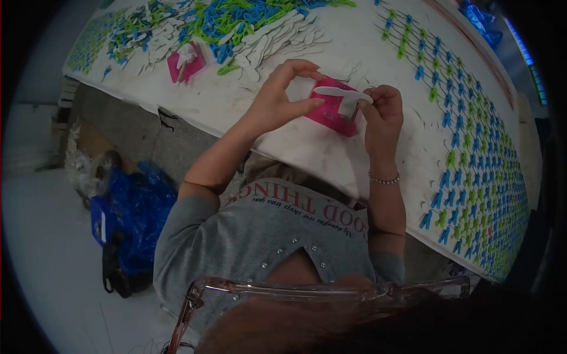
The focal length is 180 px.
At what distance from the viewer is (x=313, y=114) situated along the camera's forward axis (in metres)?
0.344

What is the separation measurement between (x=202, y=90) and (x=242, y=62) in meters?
0.119

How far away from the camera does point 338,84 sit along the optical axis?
1.050 ft

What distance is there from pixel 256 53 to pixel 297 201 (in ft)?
1.108

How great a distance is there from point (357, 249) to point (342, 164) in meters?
0.188

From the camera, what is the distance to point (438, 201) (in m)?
0.341

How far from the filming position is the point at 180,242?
184mm

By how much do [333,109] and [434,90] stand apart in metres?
0.332

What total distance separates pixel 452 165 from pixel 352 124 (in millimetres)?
325

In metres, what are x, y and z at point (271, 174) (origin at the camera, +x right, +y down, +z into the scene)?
(-0.020, -0.018, 0.462)

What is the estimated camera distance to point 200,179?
12.41 inches

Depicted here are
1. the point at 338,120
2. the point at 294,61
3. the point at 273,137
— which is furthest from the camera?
the point at 273,137

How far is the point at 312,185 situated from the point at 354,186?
118 mm

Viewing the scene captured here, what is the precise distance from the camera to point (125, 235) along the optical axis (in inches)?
40.40

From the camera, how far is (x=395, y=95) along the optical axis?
0.680 ft

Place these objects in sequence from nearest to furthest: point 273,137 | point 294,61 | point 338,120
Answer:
point 294,61 → point 338,120 → point 273,137

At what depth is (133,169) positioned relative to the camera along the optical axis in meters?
1.167

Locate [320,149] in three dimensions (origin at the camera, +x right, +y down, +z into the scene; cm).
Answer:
(8.5, -6.8, 37.5)

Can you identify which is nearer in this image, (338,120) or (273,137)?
(338,120)

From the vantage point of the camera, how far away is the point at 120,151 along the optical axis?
1.239m

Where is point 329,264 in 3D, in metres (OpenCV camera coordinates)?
(0.064, 0.107, 0.213)

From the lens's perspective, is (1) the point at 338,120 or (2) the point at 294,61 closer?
(2) the point at 294,61
